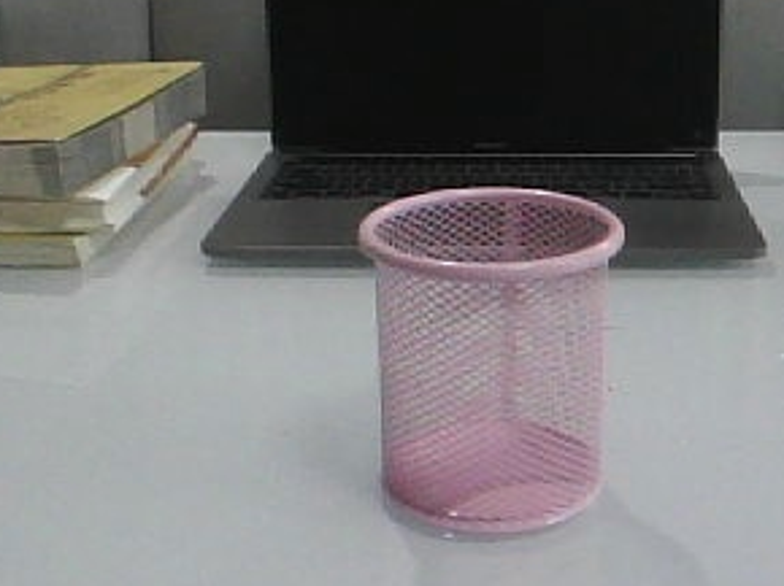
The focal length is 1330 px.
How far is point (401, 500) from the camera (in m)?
0.467
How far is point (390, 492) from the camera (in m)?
0.472
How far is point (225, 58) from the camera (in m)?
1.238
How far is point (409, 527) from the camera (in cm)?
46.2
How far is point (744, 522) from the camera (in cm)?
46.8
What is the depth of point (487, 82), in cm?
88.7
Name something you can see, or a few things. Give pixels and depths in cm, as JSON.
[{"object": "middle white book", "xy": [101, 201], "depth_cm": 71.5}, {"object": "pink mesh pen holder", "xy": [493, 301], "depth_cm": 41.9}, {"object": "grey open laptop", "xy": [544, 12], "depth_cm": 87.2}]
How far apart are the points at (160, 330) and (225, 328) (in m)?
0.030
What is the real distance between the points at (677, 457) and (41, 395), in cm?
27.2
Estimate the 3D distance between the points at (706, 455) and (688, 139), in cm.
41.9
